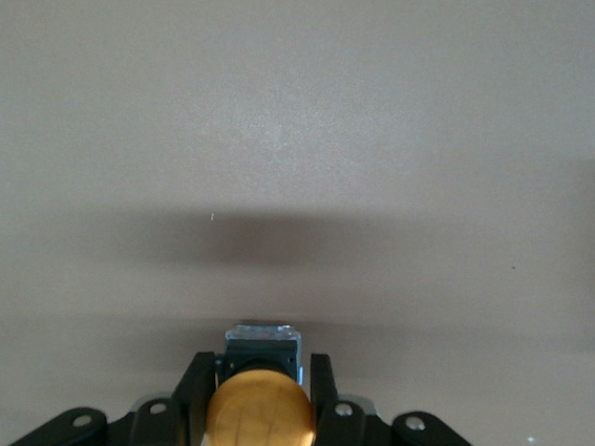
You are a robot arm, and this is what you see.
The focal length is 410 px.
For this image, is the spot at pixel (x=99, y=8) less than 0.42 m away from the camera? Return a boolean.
true

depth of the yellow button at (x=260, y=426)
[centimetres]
13.5 cm

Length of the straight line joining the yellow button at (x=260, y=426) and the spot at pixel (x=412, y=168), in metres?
0.153 m

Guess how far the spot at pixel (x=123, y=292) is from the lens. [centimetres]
22.4 cm

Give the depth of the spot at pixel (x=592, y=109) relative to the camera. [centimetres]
22.4 cm

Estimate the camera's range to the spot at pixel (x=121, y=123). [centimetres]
21.6 cm

